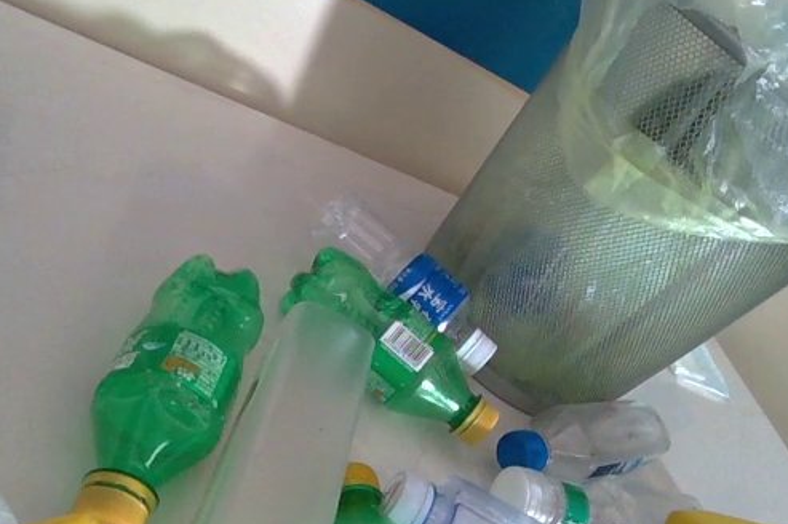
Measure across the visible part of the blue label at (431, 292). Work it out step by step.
Physical span: about 4.6 cm
Endpoints: (405, 269), (454, 312)
Span in the image = sqrt((454 - 405)^2 + (312 - 269)^2) = 65 px
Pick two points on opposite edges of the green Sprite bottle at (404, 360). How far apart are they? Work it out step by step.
Physical span: about 15.3 cm
Endpoints: (310, 271), (484, 436)
Span in the image = sqrt((484 - 310)^2 + (436 - 271)^2) = 240 px
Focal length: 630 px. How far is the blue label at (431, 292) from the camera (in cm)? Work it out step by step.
Distance from the camera = focal length * physical span / span in the image = 630 * 4.6 / 65 = 44.6 cm
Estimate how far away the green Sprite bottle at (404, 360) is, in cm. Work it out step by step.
Distance from the camera = focal length * physical span / span in the image = 630 * 15.3 / 240 = 40.2 cm
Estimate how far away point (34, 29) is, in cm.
50.2
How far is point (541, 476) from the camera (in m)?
0.386
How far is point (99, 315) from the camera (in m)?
0.353
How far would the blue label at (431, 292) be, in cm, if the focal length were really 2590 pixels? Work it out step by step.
Distance from the camera = focal length * physical span / span in the image = 2590 * 4.6 / 65 = 183.3 cm
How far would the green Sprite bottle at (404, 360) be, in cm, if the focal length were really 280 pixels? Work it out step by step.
Distance from the camera = focal length * physical span / span in the image = 280 * 15.3 / 240 = 17.9 cm
